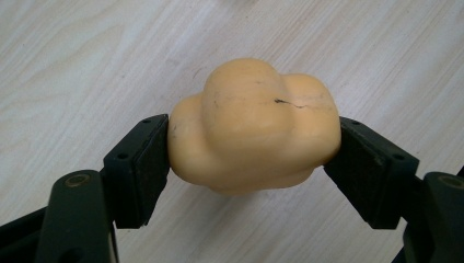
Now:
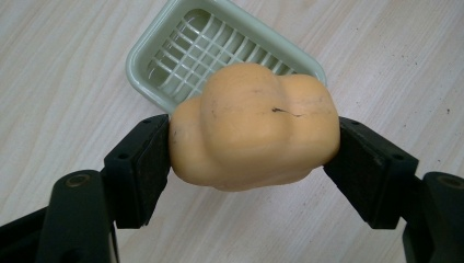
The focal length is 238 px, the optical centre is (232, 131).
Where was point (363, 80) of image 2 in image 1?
out of view
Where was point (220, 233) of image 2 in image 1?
[187, 51]
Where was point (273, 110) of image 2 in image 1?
moved
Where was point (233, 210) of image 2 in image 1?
[205, 27]
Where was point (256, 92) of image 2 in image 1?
moved
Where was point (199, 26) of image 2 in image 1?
out of view
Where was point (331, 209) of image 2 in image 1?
[315, 39]
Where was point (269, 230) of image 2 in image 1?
[244, 53]
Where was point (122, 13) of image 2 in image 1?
out of view
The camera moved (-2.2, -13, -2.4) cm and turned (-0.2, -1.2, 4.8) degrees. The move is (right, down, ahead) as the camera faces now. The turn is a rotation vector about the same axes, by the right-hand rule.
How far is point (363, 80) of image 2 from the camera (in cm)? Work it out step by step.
In image 1: out of view, so can't triangulate
Estimated depth ≈ 19.1 cm
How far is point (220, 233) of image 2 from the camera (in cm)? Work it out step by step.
In image 1: (187, 51)
Lens distortion: small
With the camera's turn undone = (187, 51) rotated by (0.2, 1.2, -4.8) degrees = (186, 54)
Parallax in y = 54 − 233 = -179 px
Pixels from centre = 54 − 131 = -77 px
Depth = (focal length × move down − pixels from centre × move ahead) / parallax = (238 × (-13) − (-77) × (-2.4)) / (-179) = (-3094 − 184.8) / (-179) = -3278.8 / (-179) = 18.3 cm
